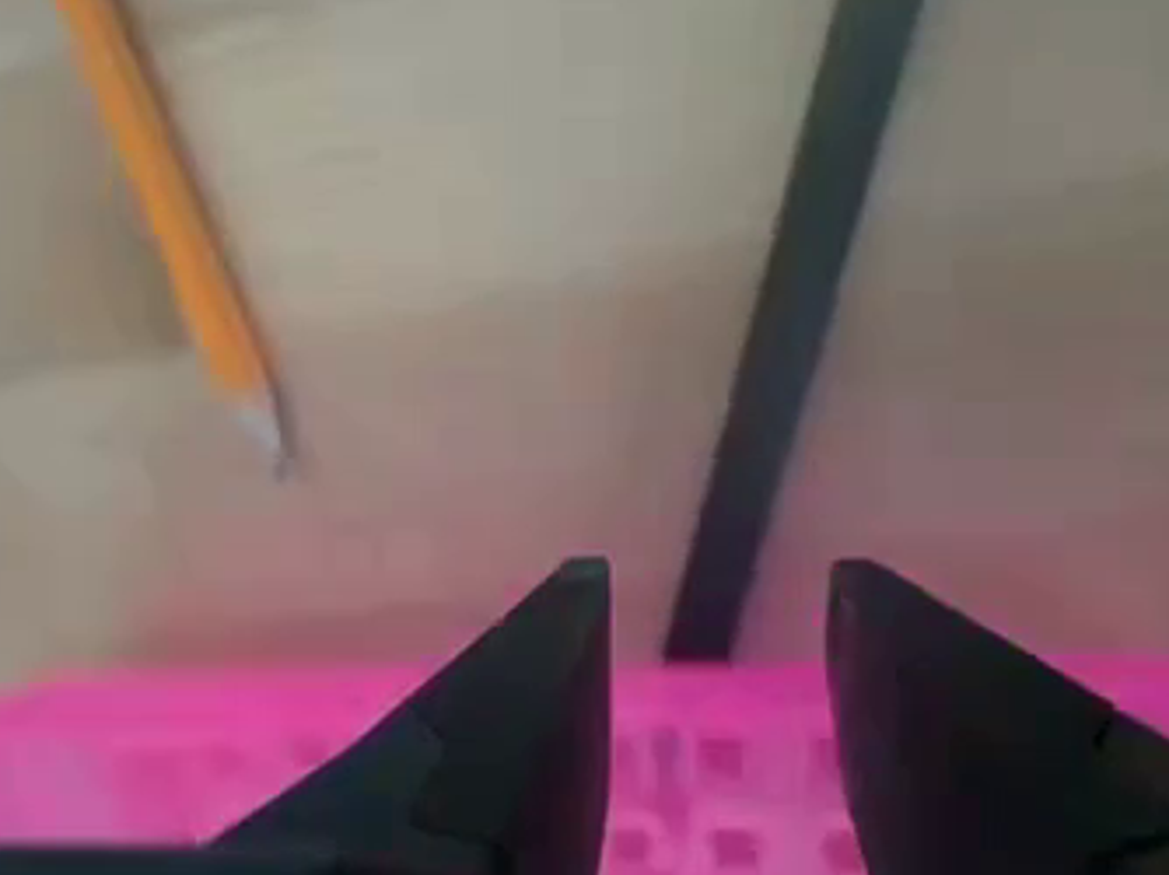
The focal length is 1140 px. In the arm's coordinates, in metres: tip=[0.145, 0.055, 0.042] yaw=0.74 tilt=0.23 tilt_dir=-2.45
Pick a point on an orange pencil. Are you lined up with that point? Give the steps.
Orange pencil: pixel (131, 120)
Where the gripper would land: (776, 421)
Offset right in the picture ~ -0.096 m
Offset up in the picture ~ 0.039 m
Picture right, in the arm's axes = (cos(yaw), sin(yaw)) = (cos(0.74), sin(0.74)) = (0.738, 0.674)
Picture up, in the arm's axes = (-sin(yaw), cos(yaw)) = (-0.674, 0.738)
Move = offset right * picture right + offset up * picture up = -0.096 * (0.738, 0.674) + 0.039 * (-0.674, 0.738) = (-0.097, -0.036) m
Target = tip + move = (0.145, 0.055) + (-0.097, -0.036) = (0.048, 0.019) m
Distance to move = sqrt((-0.097)**2 + (-0.036)**2) = 0.103 m
Lined up (within 0.02 m)? 0.103 >= 0.02, so no
